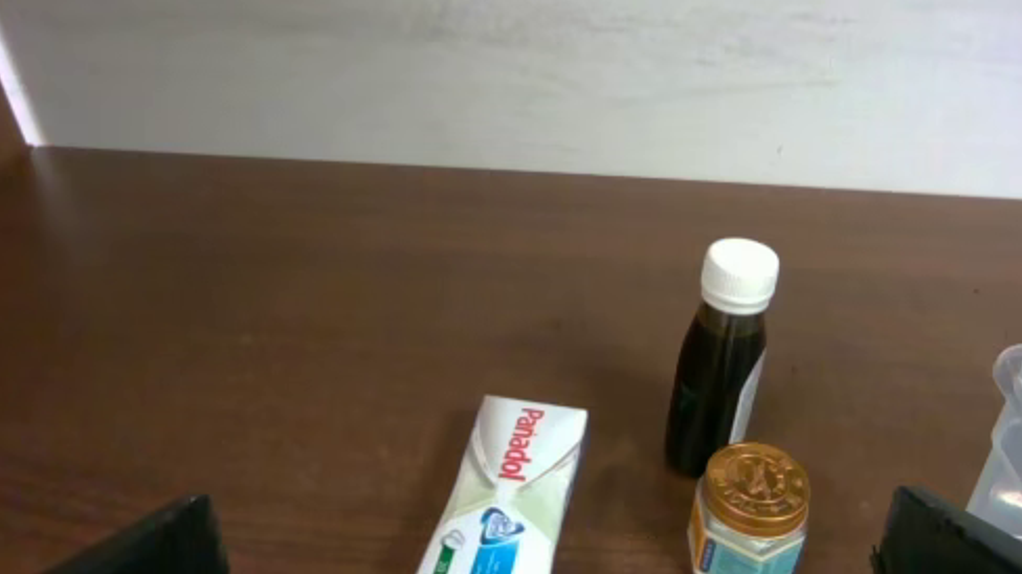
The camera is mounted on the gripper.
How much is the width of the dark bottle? 3.5 cm
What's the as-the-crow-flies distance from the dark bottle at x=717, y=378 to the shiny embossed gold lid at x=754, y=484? 5.1 cm
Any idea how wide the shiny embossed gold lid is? 3.8 cm
